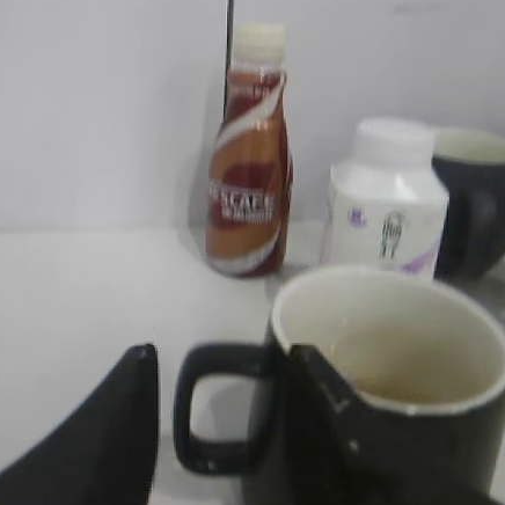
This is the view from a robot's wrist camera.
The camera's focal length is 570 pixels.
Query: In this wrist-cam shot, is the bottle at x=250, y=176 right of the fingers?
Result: yes
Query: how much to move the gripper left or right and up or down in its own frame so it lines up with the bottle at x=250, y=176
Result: Move 2.3 centimeters to the right and 2.2 centimeters down.
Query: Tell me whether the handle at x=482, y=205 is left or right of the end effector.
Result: That's right.
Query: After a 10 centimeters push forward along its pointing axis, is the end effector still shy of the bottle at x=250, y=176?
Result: yes
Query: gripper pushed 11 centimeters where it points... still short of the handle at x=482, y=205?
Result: yes
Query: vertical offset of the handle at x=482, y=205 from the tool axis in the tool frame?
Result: The TCP, moving up or down in the end effector's frame to center on the handle at x=482, y=205, needs to go 3.8 centimeters down.
